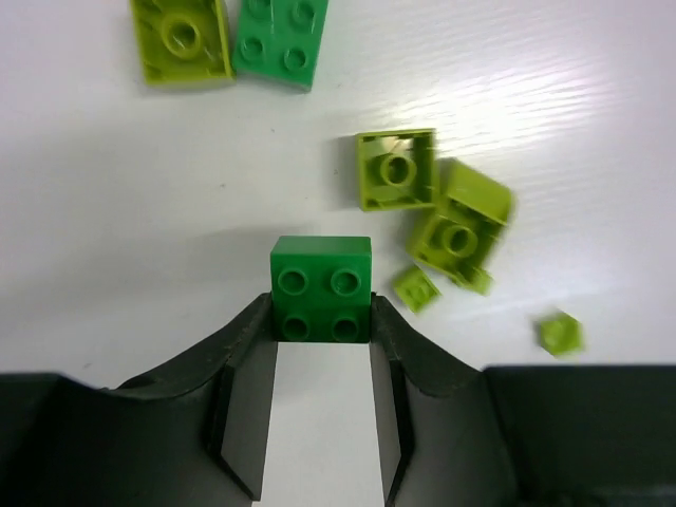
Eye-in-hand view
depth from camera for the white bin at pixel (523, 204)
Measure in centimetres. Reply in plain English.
This image doesn't seem to have a white bin in it.
If I'm looking through this camera, how far away is the lime brick at pixel (182, 40)? Measure in centimetres. Reply in plain English.
The lime brick at pixel (182, 40) sits 15.5 centimeters from the camera.
So which is further, pixel (301, 208) or pixel (246, 468)? Reply in plain English.
Depth comparison of pixel (301, 208) and pixel (246, 468): the farther is pixel (301, 208).
When you look at this picture and think about how far things are from the camera, which would you say is nearer, pixel (400, 67) or the bright green four-stud lego at pixel (321, 287)? Reply in plain English.
From the camera's viewpoint, the closer of pixel (400, 67) and the bright green four-stud lego at pixel (321, 287) is the bright green four-stud lego at pixel (321, 287).
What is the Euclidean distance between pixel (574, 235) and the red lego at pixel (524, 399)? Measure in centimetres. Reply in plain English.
The camera can't see the red lego from here.
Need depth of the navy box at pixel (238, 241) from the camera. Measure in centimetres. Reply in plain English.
The camera can't see the navy box from here.
the depth at pixel (634, 194)? Measure in centimetres. Reply in plain English.
The z-distance from the camera to pixel (634, 194) is 20.5 centimeters.
